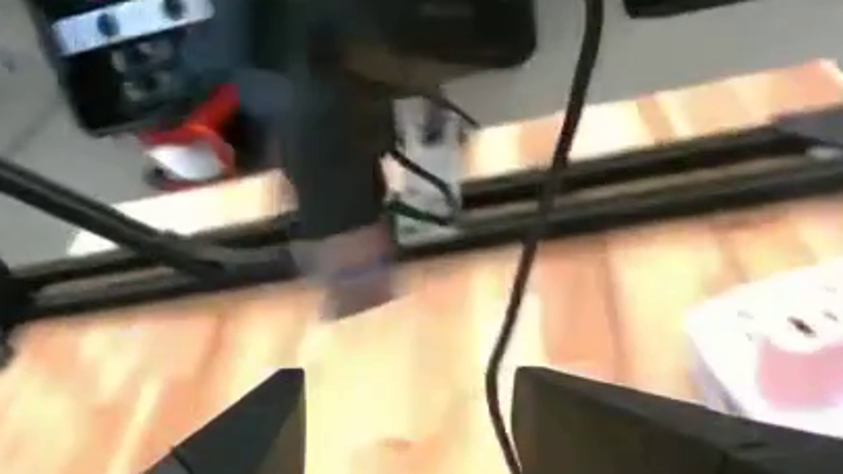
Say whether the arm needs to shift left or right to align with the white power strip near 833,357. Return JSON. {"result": "right"}
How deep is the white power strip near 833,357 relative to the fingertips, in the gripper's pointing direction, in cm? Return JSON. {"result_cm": 17.0}
